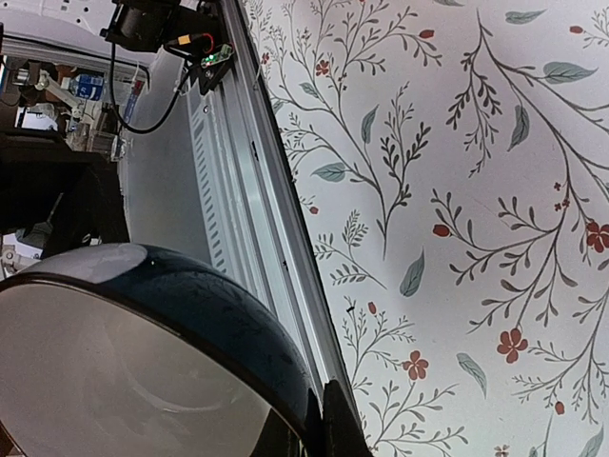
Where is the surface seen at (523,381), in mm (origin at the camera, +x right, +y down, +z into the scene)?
(118, 84, 135)

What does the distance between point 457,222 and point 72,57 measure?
78.6cm

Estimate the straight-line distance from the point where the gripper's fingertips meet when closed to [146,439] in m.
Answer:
0.080

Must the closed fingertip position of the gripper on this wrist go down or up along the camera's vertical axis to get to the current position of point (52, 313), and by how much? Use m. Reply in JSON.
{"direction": "up", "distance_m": 0.022}

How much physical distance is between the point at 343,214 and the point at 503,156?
0.385ft

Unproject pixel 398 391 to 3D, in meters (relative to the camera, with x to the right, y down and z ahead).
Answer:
(0.061, 0.109, 0.190)

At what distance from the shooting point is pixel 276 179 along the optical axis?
28.6 centimetres

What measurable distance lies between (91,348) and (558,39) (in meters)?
0.276

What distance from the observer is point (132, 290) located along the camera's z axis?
64mm

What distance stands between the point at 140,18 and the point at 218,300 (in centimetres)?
38.9

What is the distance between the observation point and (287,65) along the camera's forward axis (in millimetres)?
284

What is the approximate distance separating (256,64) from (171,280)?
0.313 meters

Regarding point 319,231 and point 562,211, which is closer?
point 562,211

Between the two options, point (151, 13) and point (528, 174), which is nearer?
point (528, 174)

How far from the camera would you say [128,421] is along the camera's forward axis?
0.106m

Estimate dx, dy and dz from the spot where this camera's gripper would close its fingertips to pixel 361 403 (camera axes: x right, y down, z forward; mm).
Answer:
(39, 75, 116)

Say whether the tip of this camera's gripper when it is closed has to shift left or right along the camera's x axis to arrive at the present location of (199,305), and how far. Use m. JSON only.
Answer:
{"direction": "left", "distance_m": 0.026}

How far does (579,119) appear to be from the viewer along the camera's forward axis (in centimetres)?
12.0

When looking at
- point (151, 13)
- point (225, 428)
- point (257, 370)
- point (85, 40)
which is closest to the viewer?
point (257, 370)

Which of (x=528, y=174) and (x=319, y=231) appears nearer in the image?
(x=528, y=174)

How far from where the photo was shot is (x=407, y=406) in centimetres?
18.4

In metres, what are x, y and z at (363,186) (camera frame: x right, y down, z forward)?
(0.040, -0.028, 0.220)

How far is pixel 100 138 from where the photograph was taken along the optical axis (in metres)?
0.689

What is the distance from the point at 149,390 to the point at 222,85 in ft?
1.192

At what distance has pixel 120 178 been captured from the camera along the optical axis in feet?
2.397

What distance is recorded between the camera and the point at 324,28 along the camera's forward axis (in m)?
0.250

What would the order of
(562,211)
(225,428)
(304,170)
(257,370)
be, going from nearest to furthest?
(257,370), (225,428), (562,211), (304,170)
